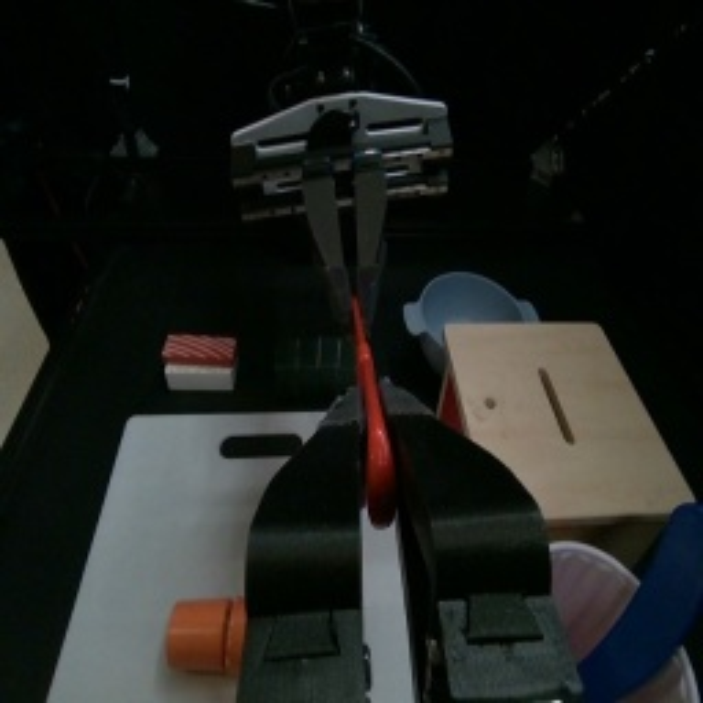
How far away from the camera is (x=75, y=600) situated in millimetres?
307

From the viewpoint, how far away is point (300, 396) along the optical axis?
443mm

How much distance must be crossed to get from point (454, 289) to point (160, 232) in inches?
15.92

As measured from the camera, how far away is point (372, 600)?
1.082 ft

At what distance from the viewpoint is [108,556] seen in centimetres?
32.9

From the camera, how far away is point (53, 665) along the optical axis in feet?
0.92

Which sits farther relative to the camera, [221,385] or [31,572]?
[221,385]

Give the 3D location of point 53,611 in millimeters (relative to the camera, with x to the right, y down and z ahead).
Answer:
(-210, 137, 301)

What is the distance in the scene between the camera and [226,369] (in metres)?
0.43

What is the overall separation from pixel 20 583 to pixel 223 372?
0.657ft

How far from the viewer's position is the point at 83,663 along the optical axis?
0.28 metres

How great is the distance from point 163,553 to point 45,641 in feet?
0.27

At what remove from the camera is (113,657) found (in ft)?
0.94

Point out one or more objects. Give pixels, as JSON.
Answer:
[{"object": "knife", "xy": [380, 468]}]

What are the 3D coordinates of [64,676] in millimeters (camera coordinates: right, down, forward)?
(-186, 158, 278)

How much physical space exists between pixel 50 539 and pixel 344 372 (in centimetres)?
27.0
